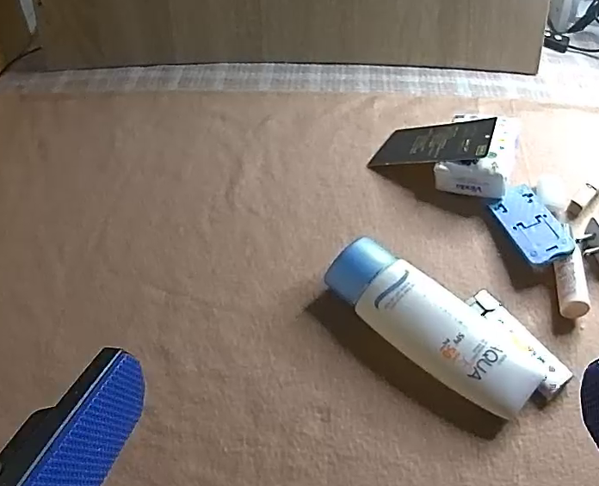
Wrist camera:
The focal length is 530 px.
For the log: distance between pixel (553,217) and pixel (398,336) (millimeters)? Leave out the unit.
156
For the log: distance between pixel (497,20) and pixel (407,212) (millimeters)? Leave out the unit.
540
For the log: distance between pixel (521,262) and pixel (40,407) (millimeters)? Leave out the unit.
342
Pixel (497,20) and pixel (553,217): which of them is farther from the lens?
pixel (497,20)
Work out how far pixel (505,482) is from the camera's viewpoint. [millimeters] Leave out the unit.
259
